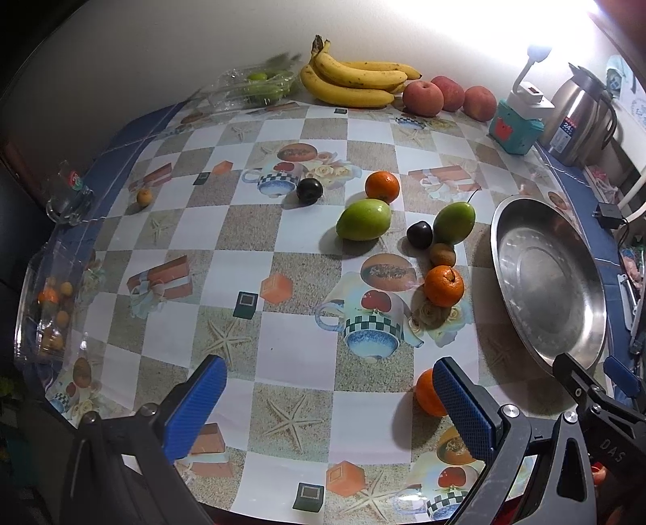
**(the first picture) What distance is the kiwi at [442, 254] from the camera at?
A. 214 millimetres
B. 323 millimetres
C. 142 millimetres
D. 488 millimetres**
A. 214 millimetres

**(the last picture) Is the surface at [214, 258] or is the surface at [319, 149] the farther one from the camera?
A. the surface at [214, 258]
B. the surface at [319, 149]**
B. the surface at [319, 149]

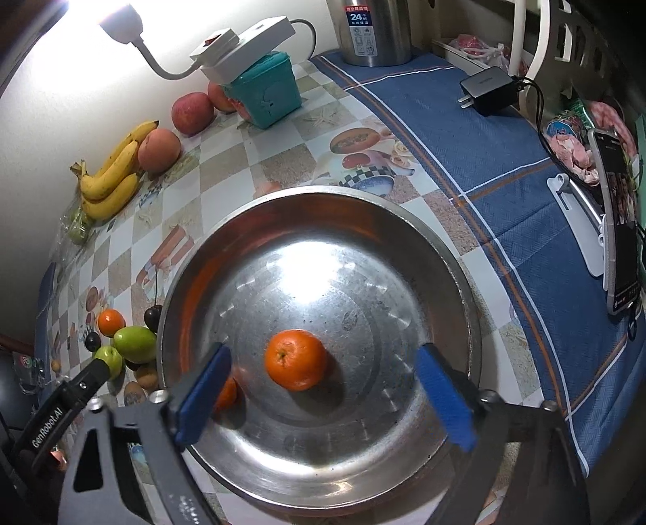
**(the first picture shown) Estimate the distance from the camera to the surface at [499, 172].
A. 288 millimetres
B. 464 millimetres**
A. 288 millimetres

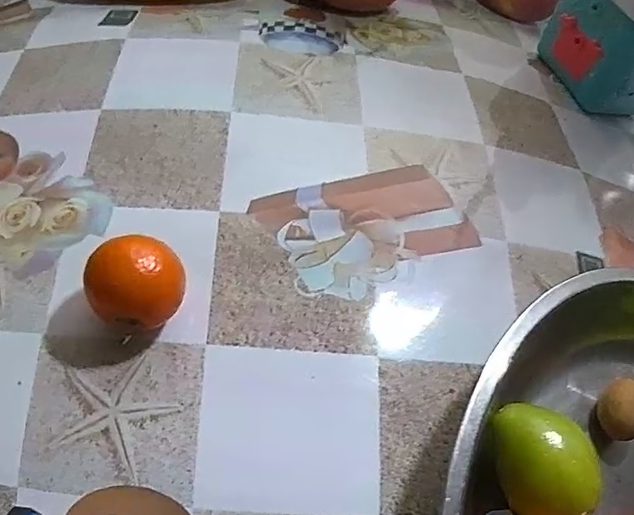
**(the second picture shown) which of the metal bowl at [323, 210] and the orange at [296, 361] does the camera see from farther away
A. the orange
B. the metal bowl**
B. the metal bowl

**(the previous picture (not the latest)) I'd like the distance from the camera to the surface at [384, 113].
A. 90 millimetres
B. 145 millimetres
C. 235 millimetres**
C. 235 millimetres

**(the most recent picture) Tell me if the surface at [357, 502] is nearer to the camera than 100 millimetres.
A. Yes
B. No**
B. No

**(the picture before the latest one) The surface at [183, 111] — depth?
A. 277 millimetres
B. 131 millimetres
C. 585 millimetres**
A. 277 millimetres

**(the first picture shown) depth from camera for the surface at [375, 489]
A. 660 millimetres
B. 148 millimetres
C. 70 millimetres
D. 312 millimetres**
B. 148 millimetres

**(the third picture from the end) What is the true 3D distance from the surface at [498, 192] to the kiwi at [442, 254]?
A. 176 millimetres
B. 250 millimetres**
A. 176 millimetres

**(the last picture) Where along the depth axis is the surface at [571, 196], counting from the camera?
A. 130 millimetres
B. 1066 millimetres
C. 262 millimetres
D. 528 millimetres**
C. 262 millimetres

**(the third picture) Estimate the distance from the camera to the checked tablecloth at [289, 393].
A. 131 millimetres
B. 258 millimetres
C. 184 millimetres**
C. 184 millimetres

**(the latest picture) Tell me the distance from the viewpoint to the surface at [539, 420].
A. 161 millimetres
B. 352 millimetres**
A. 161 millimetres

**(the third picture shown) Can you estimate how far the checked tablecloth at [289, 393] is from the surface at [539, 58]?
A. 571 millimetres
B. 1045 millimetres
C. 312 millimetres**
C. 312 millimetres

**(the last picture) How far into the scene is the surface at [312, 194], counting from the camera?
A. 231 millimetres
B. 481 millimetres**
A. 231 millimetres

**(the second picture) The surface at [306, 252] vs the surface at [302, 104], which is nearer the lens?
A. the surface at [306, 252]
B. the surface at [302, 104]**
A. the surface at [306, 252]

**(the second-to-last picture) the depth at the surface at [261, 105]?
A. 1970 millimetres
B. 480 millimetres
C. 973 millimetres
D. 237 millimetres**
D. 237 millimetres

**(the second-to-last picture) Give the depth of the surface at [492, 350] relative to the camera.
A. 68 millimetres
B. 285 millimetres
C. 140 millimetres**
C. 140 millimetres

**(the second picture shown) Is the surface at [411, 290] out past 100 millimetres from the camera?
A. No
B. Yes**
B. Yes

